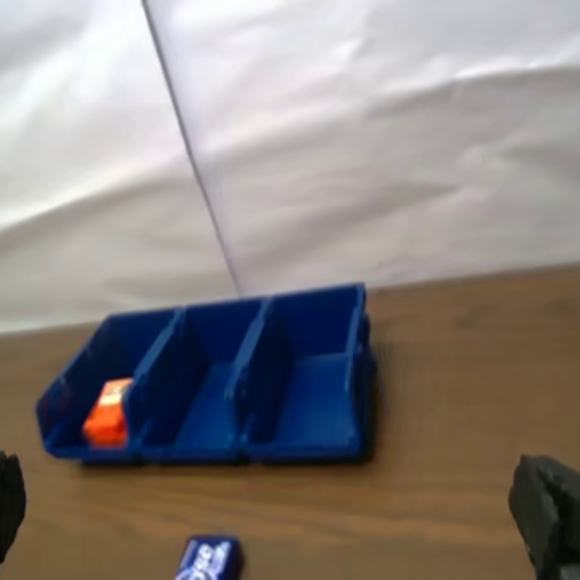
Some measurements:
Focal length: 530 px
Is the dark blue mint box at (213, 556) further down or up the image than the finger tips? down
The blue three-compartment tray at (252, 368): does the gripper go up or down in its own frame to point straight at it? down
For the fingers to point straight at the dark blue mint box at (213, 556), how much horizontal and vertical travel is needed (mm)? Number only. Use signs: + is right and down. [-44, 254]
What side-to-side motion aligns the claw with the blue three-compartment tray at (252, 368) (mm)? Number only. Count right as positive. -23
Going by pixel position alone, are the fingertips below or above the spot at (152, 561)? above
